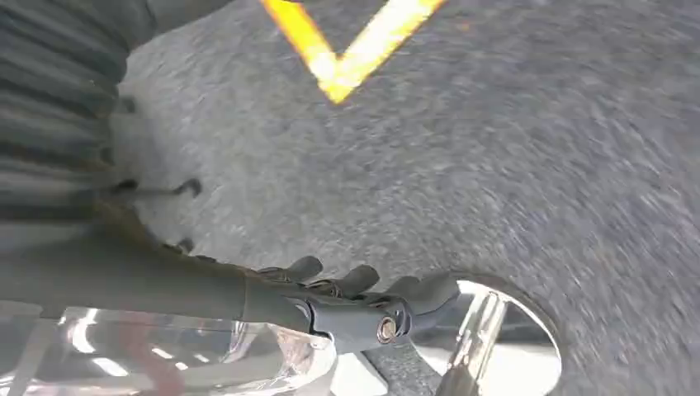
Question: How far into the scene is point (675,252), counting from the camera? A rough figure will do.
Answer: 0.57m.

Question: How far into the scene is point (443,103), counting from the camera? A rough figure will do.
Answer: 0.63m.

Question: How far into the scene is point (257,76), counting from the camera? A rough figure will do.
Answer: 0.79m.

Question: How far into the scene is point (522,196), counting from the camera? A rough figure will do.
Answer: 0.64m.

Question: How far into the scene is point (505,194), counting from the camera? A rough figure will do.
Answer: 0.66m.

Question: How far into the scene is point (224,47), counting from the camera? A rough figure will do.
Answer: 0.79m.

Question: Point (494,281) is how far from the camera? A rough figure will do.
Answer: 0.75m.

